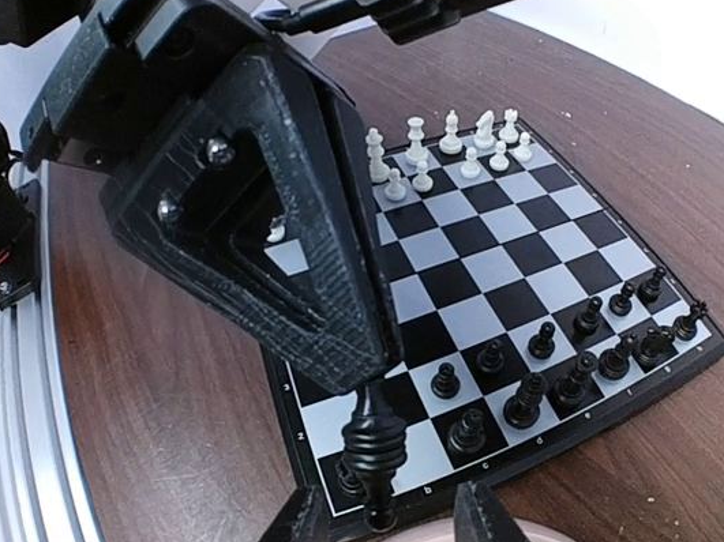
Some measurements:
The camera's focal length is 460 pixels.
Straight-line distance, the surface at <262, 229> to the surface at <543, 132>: 36.6 cm.
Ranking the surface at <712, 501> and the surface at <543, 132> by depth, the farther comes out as the surface at <543, 132>.
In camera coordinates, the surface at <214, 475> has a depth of 23.9 cm.
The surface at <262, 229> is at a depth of 14.1 cm.
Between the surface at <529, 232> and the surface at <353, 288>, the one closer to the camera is the surface at <353, 288>.
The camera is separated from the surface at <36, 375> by 29.1 cm.
